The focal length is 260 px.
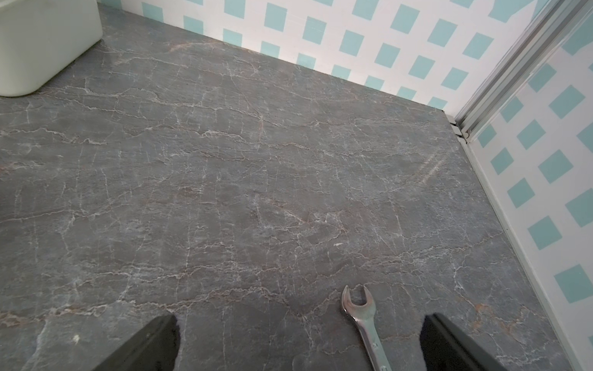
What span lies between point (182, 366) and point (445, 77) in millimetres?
505

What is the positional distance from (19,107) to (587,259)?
0.556m

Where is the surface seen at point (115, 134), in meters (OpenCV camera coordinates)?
(-0.161, -0.042, 0.233)

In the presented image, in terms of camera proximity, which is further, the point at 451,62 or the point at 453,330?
the point at 451,62

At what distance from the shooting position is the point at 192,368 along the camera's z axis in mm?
145

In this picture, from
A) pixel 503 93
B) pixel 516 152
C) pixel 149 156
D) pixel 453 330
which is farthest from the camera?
pixel 503 93

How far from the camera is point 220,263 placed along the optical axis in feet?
0.610

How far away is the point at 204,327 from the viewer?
6.26 inches

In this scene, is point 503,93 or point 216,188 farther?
point 503,93

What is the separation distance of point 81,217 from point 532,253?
1.457 ft

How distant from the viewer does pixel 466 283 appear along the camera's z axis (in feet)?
0.761

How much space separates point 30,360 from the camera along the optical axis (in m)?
0.130

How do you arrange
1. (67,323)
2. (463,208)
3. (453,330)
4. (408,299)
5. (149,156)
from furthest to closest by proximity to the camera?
1. (463,208)
2. (149,156)
3. (408,299)
4. (67,323)
5. (453,330)

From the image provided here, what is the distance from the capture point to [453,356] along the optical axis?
77 millimetres

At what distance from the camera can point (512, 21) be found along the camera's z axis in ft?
1.228

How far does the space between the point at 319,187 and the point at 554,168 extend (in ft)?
0.985

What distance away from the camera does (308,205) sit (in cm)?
24.0

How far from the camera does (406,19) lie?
0.388 m

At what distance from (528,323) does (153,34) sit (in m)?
0.528

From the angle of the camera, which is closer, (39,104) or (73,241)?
(73,241)

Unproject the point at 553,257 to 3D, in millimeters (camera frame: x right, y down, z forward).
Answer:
(292, 76, 289)

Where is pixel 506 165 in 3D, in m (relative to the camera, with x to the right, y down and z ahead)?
(0.302, -0.027, 0.368)

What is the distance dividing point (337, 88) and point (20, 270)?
388 mm
